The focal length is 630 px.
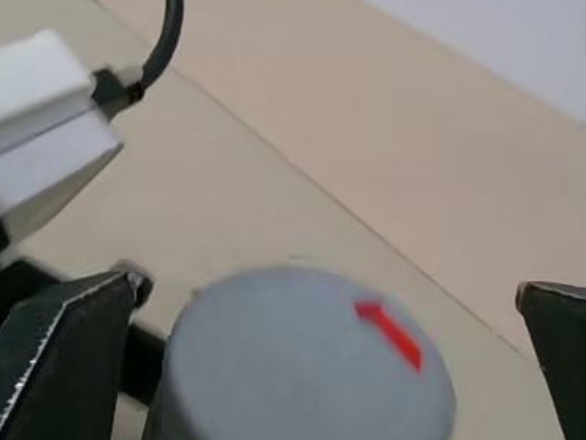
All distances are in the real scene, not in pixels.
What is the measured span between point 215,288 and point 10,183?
1.60 inches

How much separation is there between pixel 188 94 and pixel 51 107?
0.372 metres

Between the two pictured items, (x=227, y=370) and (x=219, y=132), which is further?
(x=219, y=132)

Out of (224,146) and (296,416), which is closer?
(296,416)

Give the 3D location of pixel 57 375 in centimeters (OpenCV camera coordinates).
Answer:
(-2.6, 1.7, 6.9)

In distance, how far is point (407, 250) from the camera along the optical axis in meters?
0.385

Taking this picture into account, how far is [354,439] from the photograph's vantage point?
10.5 cm

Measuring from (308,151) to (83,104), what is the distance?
0.335 m

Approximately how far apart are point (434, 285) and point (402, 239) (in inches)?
1.61

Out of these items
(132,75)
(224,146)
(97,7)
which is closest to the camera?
(132,75)

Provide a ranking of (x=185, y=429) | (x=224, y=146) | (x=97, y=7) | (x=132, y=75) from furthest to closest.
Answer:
(x=97, y=7)
(x=224, y=146)
(x=132, y=75)
(x=185, y=429)

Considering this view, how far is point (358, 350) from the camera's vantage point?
11.8 centimetres

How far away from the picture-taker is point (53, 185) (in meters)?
0.113

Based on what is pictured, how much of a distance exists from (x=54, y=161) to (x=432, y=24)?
723 mm

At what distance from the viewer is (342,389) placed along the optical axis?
0.364 feet

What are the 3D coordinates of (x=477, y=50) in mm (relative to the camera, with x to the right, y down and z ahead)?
(215, -198, 736)

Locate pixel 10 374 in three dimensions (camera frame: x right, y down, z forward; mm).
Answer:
(-30, 16, 64)

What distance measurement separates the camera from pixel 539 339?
10.0 cm

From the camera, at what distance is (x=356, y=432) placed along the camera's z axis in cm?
10.6

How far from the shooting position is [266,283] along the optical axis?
12.3cm

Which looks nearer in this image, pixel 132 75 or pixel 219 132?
pixel 132 75

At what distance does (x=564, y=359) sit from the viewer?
9.1cm
